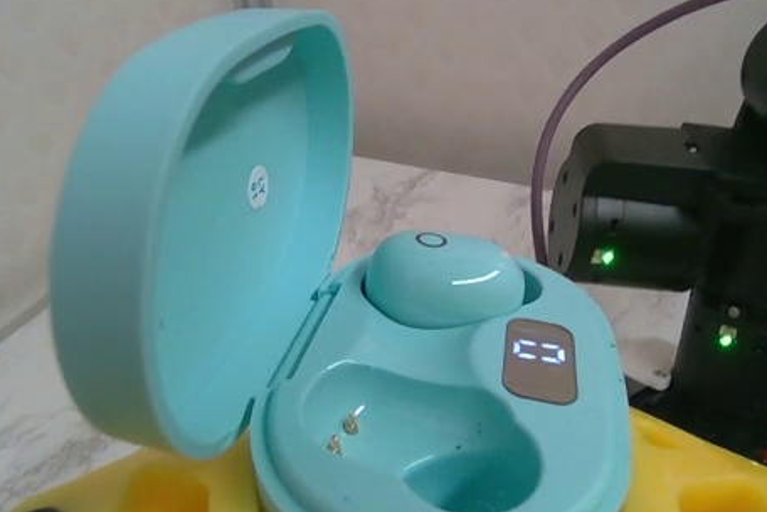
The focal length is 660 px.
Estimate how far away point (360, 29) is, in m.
0.78
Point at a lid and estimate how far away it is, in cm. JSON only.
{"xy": [199, 218], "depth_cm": 6.8}
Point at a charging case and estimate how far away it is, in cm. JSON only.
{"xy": [443, 487], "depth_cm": 6.8}
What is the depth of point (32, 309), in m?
0.61
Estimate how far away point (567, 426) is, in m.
0.07
